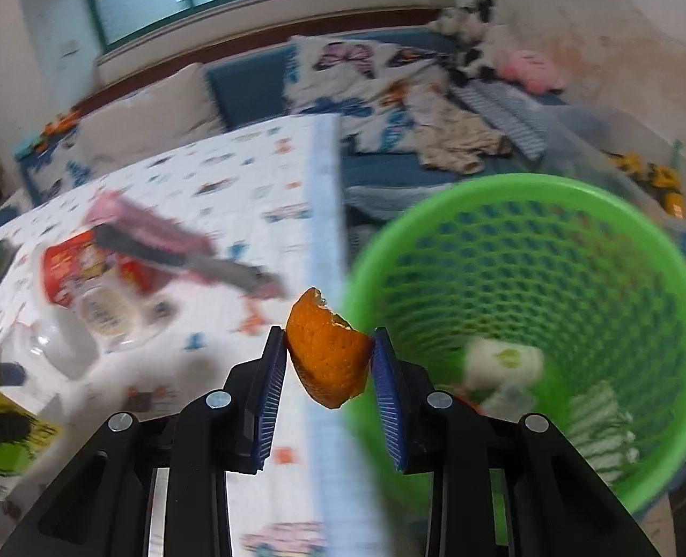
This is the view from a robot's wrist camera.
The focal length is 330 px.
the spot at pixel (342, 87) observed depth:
38 inches
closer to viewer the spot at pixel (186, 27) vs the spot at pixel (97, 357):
The spot at pixel (97, 357)
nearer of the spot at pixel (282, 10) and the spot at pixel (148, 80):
The spot at pixel (148, 80)
